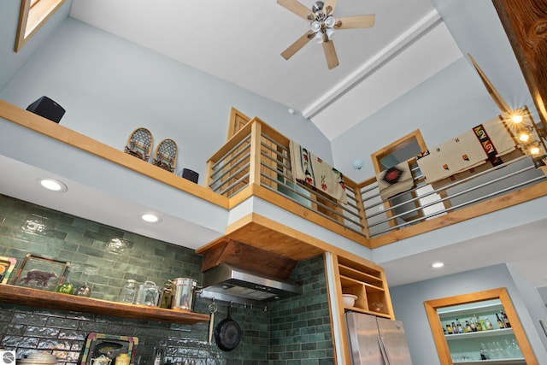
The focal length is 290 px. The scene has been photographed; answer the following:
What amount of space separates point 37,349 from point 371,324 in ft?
9.34

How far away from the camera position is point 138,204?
2389 millimetres

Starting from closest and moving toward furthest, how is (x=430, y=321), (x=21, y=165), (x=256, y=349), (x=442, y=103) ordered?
(x=21, y=165) → (x=256, y=349) → (x=430, y=321) → (x=442, y=103)

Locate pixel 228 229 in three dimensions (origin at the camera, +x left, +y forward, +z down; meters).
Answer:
(0.43, 2.85, 0.45)

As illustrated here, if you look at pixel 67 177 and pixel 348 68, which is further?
pixel 348 68

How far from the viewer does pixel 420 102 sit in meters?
5.14

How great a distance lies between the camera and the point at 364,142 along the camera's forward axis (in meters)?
5.75

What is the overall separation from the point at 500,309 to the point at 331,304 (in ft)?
11.1

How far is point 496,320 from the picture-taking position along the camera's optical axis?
4551 millimetres

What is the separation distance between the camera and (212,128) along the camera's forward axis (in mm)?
4203

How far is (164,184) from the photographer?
257 cm

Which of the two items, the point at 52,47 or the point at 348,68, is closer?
the point at 52,47

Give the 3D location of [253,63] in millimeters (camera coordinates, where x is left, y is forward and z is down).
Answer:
(323, 4742, -1913)

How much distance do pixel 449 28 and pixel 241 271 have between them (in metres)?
4.60

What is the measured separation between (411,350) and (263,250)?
2739 mm

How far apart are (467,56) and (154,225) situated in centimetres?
496

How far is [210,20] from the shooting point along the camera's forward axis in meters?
4.00

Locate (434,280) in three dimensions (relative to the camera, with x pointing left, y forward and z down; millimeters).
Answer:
(-2342, 4281, 1429)

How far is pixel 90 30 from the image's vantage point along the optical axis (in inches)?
135

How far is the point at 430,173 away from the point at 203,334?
3.27 metres

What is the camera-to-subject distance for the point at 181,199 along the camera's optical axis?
2645 mm

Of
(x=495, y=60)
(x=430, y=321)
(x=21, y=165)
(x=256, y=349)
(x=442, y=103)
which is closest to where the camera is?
(x=21, y=165)

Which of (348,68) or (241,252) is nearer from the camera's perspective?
(241,252)
